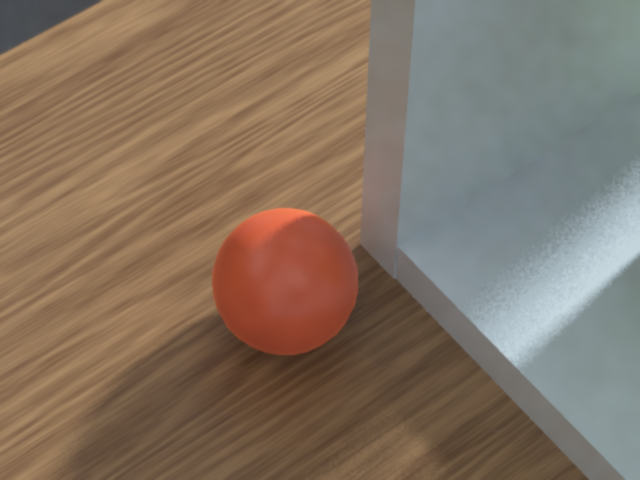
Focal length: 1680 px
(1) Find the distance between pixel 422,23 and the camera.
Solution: about 15.6 in
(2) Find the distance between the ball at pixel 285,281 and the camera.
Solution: about 17.2 in
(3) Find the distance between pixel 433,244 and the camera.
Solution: about 18.4 in
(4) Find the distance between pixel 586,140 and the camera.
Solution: about 19.3 in
